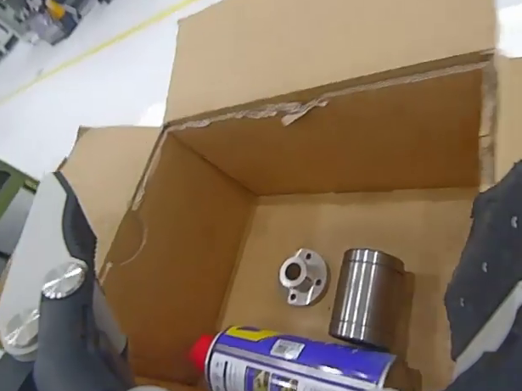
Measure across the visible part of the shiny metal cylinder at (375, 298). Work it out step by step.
Real size ≈ 5.7 cm
Edges: (335, 293), (404, 303)
Size in the image = sqrt((404 - 335)^2 + (303 - 293)^2) = 70 px
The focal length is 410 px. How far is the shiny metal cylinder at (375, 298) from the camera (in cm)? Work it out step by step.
Distance from the camera = focal length * real size / size in the image = 410 * 5.7 / 70 = 33.4 cm
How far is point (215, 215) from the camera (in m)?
0.448
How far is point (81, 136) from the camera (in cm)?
45.6
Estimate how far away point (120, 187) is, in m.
0.393
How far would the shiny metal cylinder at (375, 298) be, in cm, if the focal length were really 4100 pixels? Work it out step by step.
Distance from the camera = focal length * real size / size in the image = 4100 * 5.7 / 70 = 333.9 cm
